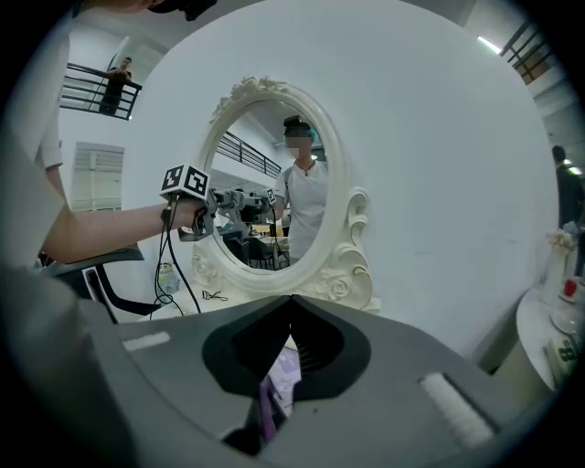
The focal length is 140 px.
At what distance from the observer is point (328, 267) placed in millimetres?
331

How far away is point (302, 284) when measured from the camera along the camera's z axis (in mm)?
358

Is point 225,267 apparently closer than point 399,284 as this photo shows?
No

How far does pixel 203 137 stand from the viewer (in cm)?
39.4

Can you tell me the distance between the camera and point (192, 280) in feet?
1.699

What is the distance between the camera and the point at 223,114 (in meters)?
0.364

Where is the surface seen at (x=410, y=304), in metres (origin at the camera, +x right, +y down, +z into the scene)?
(0.324, 0.203, 0.287)

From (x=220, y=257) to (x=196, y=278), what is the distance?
199 millimetres

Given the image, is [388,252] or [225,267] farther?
[225,267]

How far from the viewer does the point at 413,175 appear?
24.7 centimetres

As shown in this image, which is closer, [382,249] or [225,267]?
[382,249]

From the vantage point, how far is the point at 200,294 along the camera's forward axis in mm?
445

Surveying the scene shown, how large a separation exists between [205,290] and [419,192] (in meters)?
0.759

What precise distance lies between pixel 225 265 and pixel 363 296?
42.8 cm

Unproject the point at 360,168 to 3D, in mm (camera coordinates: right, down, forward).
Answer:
(153, -143, 282)

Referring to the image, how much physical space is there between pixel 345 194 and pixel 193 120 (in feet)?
2.138

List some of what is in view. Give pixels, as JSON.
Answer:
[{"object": "mirror", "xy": [344, 228]}]

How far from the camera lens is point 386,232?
288 millimetres
